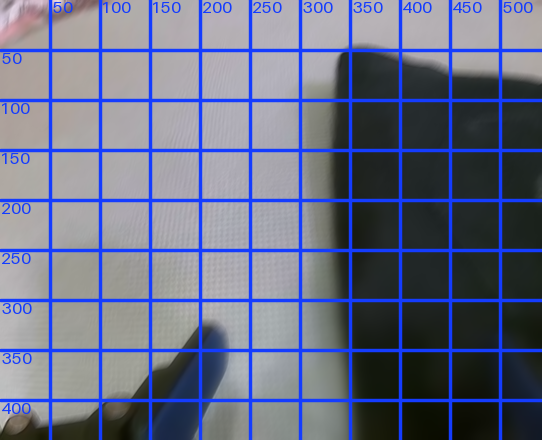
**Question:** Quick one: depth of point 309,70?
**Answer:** Point 309,70 sits about 0.289 m away.

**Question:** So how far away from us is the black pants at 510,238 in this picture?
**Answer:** Roughly 0.151 m from the viewpoint.

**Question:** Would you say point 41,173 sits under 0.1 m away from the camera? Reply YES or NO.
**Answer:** NO

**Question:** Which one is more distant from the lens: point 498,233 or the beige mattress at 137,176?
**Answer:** The beige mattress at 137,176 is more distant.

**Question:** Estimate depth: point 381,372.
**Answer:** Maybe 0.144 m.

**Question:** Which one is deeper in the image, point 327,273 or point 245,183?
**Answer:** Point 245,183, by depth.

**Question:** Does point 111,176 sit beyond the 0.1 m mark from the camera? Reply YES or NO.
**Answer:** YES

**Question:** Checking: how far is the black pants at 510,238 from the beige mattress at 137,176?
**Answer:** My estimate is 0.224 m.

